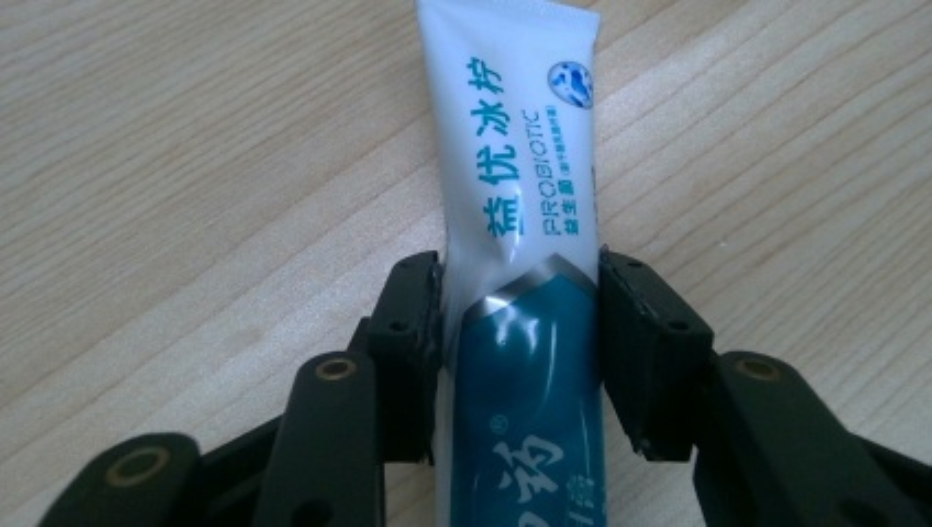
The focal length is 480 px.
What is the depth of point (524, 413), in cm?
7.6
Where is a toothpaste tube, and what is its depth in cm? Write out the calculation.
Pixel: (506, 47)
Opposite edges: (447, 264), (596, 261)
Span in the image = sqrt((596 - 447)^2 + (264 - 261)^2) = 149 px
True span ≈ 2.7 cm
Distance from the camera = focal length * true span / span in the image = 480 * 2.7 / 149 = 8.7 cm
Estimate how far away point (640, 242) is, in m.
0.115
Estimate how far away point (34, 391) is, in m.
0.115
